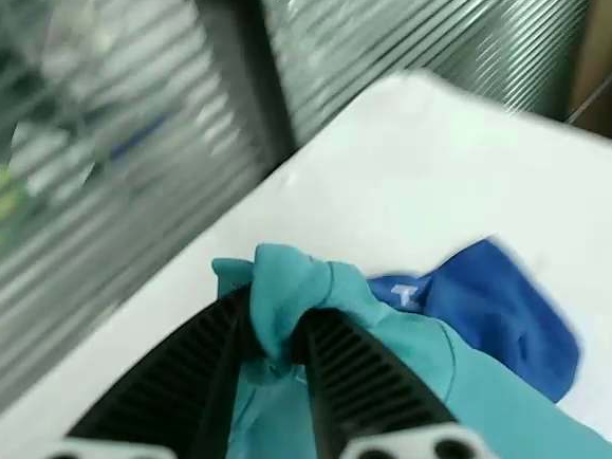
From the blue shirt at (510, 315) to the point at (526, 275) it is 2 inches.
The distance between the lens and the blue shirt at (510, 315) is 16 inches.
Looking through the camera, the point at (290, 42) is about 24 inches away.
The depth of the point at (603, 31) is 48 inches.
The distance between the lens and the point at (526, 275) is 17 inches.
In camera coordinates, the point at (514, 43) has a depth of 39 inches.
